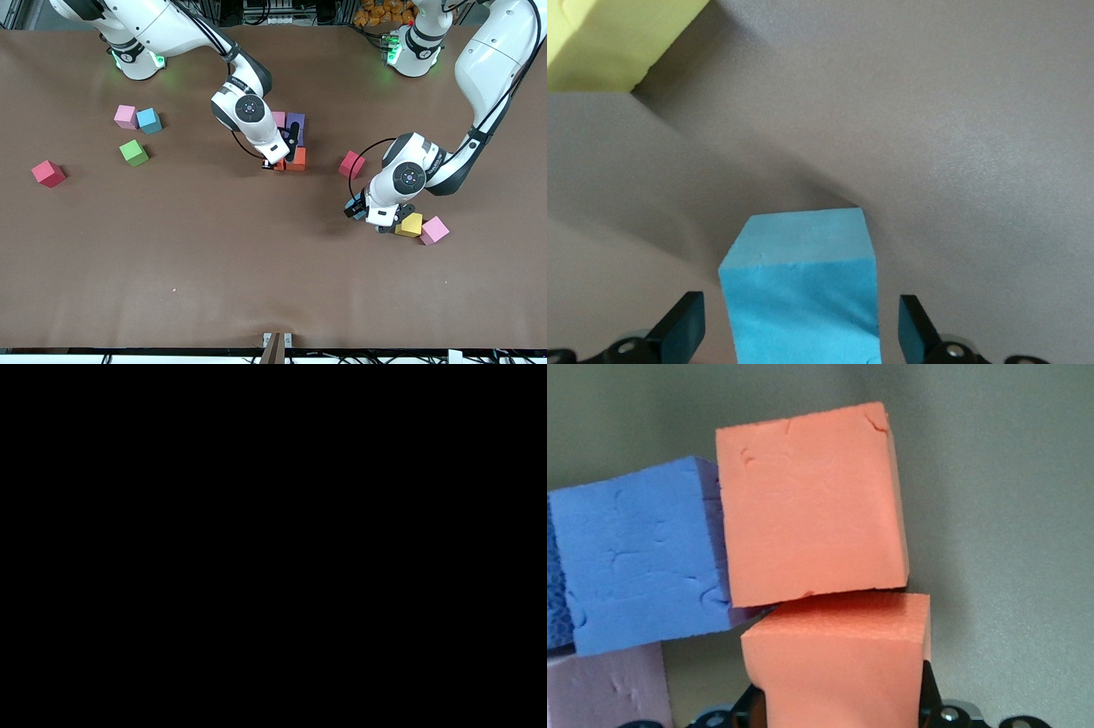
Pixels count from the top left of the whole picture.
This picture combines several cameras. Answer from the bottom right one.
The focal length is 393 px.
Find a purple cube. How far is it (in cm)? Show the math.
Position in the image: (644, 552)
Endpoints: (619, 477), (660, 640)
Size in pixels = √((660 − 619)² + (640 − 477)²) = 168 px
True size ≈ 5.9 cm
Depth = focal length × true size ÷ size in pixels = 393 × 5.9 ÷ 168 = 13.8 cm
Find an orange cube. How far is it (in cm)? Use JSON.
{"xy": [840, 686], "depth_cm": 12.0}
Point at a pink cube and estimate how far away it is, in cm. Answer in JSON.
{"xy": [603, 699], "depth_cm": 16.0}
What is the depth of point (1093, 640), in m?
0.173
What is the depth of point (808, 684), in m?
0.121
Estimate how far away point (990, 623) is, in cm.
17.8
